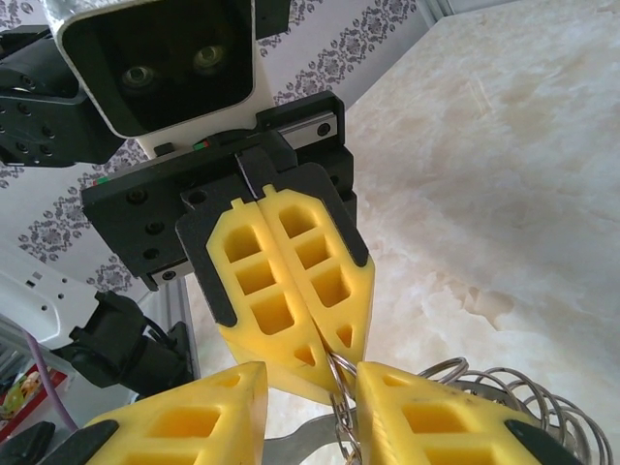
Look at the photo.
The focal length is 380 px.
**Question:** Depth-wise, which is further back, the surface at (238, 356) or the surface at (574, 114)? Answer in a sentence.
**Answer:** The surface at (574, 114) is farther.

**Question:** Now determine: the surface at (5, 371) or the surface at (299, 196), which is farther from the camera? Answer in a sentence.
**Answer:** The more distant is the surface at (5, 371).

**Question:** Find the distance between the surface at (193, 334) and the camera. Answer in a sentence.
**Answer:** I'd estimate 21.6 inches.

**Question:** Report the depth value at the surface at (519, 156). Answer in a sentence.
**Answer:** The surface at (519, 156) sits about 14.6 inches away.

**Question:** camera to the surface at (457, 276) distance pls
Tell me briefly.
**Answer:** Roughly 12.8 inches from the viewpoint.

